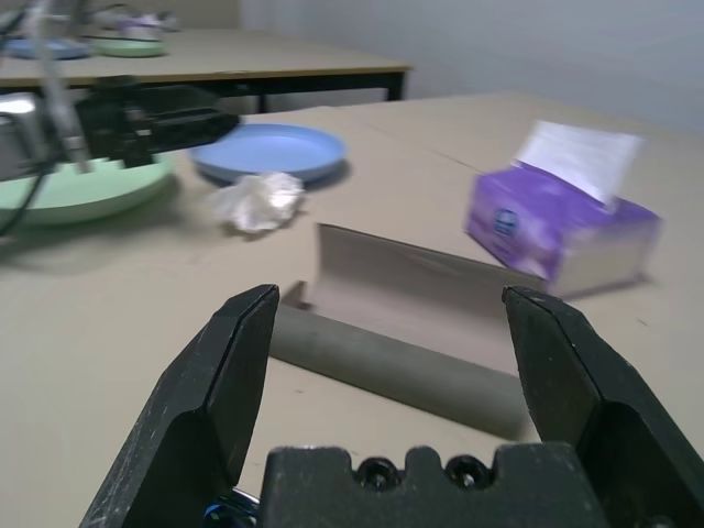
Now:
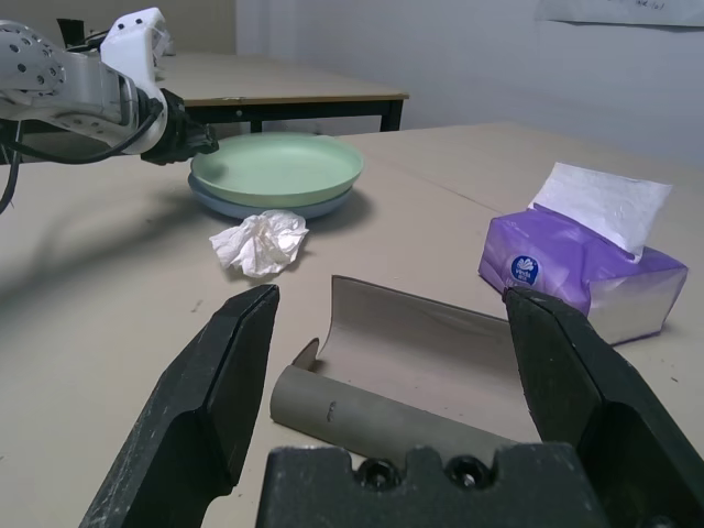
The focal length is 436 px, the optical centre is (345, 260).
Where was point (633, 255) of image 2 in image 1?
[607, 206]
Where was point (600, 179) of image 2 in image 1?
[580, 136]
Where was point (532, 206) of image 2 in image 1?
[515, 163]
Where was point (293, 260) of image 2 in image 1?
[289, 218]
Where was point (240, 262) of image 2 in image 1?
[235, 219]
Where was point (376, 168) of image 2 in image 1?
[374, 136]
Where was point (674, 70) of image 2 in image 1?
[684, 36]
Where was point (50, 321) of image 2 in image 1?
[61, 269]
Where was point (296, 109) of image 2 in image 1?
[299, 82]
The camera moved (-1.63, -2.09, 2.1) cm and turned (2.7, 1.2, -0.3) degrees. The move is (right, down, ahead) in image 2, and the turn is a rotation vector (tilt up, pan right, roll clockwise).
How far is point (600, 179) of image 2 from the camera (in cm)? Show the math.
In image 1: (580, 136)
Lens distortion: small
Corrected for the turn = (580, 136) rotated by (-2.7, -1.2, 0.3) degrees = (566, 160)
Shift in x = 566 - 600 = -34 px
Pixels from centre = 566 - 345 = 221 px
Depth = (focal length × move right - pixels from centre × move ahead) / shift = (436 × (-1.63) - 221 × 2.1) / (-34) = (-710.68 - 464.1) / (-34) = -1174.78 / (-34) = 34.6 cm
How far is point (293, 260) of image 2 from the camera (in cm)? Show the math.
In image 1: (289, 218)
Lens distortion: small
Corrected for the turn = (289, 218) rotated by (-2.7, -1.2, 0.3) degrees = (280, 238)
Shift in y = 238 - 260 = -22 px
Pixels from centre = 238 - 260 = -22 px
Depth = (focal length × move down - pixels from centre × move ahead) / shift = (436 × (-2.09) - (-22) × 2.1) / (-22) = (-911.24 - (-46.2)) / (-22) = -865.04 / (-22) = 39.3 cm
